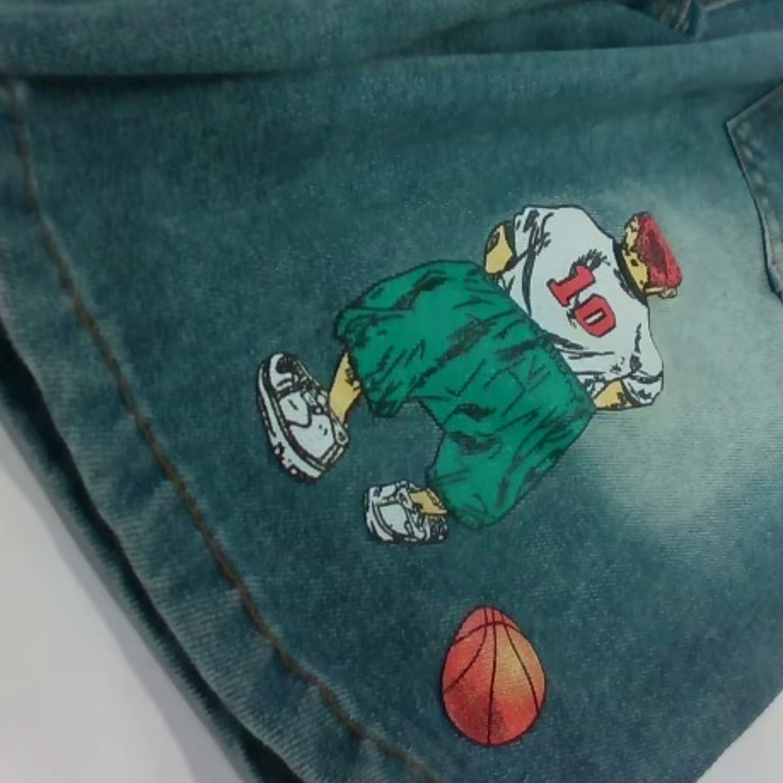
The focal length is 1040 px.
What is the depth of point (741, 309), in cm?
32.1
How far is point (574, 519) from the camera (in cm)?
24.1
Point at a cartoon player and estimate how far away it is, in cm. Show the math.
Location: (517, 347)
Edges: (417, 269), (552, 466)
Size in the image = sqrt((552 - 417)^2 + (466 - 269)^2) = 239 px
Physical size ≈ 5.6 cm
Depth = focal length * physical size / size in the image = 1040 * 5.6 / 239 = 24.4 cm
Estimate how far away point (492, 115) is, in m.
0.249
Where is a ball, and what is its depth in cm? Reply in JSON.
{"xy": [495, 679], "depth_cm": 21.2}
